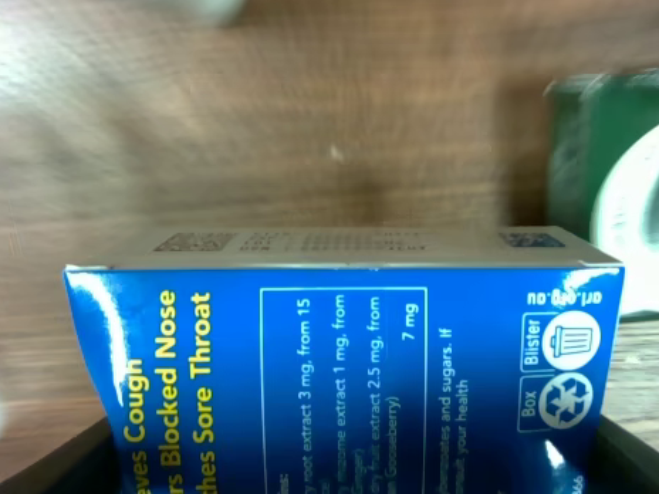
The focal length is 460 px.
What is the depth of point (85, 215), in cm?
14.2
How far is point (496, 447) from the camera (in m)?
0.07
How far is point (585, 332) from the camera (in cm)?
6.6
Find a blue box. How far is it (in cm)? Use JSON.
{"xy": [320, 361], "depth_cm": 6.4}
